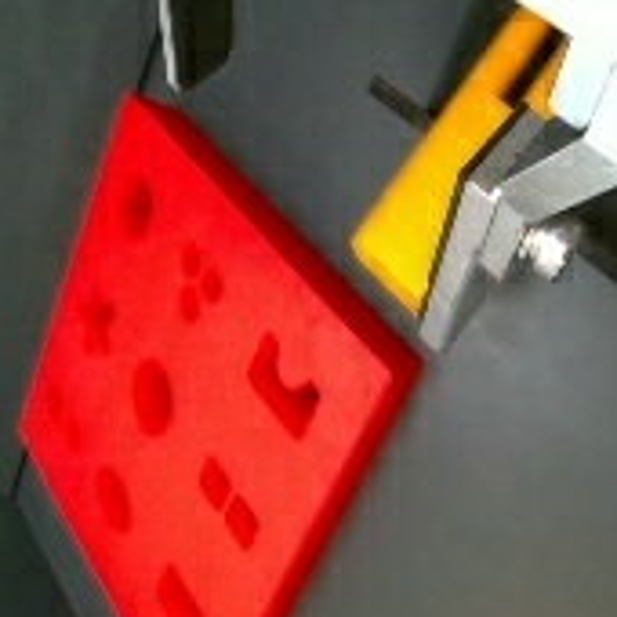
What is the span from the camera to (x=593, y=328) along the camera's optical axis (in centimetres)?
28.4

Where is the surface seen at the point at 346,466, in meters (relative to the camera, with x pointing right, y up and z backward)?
(0.020, -0.062, -0.302)

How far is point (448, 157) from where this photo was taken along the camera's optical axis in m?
0.24

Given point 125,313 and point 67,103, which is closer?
point 125,313

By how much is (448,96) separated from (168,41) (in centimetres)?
19.1

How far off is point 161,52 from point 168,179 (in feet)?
0.36

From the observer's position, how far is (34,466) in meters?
0.52

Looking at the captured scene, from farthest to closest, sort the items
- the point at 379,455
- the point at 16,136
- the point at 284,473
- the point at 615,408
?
the point at 16,136, the point at 379,455, the point at 284,473, the point at 615,408

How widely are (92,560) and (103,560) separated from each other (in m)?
0.01

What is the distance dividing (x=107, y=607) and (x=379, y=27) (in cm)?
40.1

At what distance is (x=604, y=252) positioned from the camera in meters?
0.22

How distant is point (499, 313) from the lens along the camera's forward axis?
1.003 feet

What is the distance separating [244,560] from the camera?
332 millimetres

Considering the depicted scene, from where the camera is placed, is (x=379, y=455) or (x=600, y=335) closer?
(x=600, y=335)

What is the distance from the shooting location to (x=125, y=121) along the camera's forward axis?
1.227 feet

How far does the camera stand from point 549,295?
0.29 m

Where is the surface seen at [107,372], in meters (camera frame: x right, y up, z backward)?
(-0.140, -0.033, -0.389)

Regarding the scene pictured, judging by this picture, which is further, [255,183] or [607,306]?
[255,183]

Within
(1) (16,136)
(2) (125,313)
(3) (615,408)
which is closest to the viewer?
(3) (615,408)

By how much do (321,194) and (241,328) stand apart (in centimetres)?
8.3

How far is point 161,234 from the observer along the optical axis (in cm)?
35.9

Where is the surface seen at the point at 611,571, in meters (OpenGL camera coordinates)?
(0.145, -0.095, -0.283)

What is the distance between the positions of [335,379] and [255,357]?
52mm
